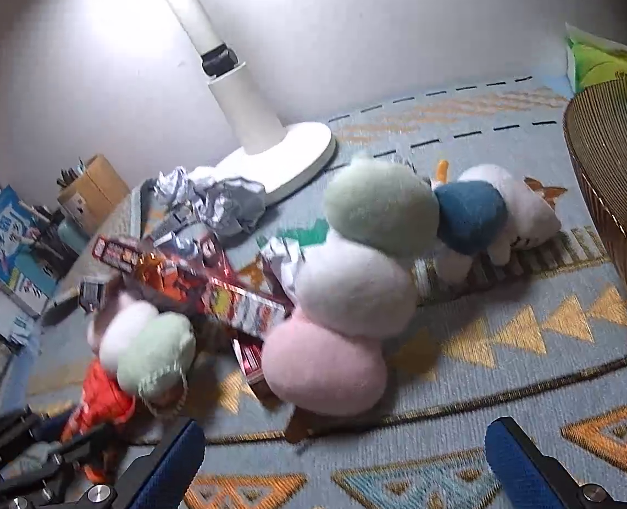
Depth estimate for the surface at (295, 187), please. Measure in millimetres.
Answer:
291 millimetres
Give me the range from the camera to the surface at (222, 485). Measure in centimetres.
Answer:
13.7 centimetres
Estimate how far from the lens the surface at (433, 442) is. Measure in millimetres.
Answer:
117 millimetres
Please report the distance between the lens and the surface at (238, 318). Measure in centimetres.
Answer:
17.1 centimetres
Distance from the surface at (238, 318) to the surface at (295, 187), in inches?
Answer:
6.0 inches
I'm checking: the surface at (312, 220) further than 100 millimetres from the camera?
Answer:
Yes
